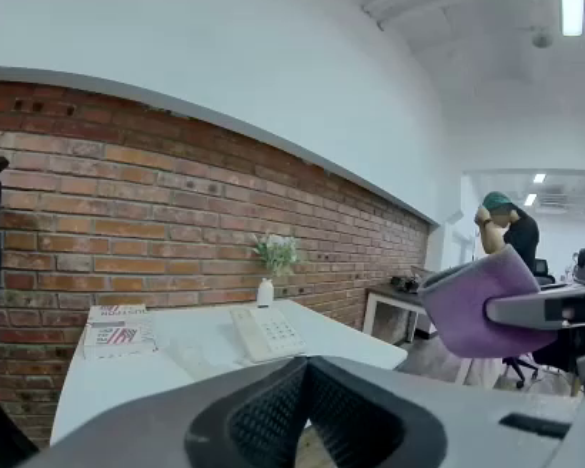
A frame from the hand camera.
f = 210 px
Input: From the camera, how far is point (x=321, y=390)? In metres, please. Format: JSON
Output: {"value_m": 0.080}
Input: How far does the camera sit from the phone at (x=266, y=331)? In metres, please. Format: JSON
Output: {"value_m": 0.540}
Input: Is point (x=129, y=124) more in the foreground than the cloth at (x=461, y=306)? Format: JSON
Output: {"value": false}
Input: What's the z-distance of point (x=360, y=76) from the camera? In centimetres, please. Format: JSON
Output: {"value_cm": 110.8}
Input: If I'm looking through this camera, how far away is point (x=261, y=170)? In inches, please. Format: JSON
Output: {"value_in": 36.2}
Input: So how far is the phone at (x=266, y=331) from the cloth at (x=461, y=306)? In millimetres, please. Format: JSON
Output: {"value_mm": 476}
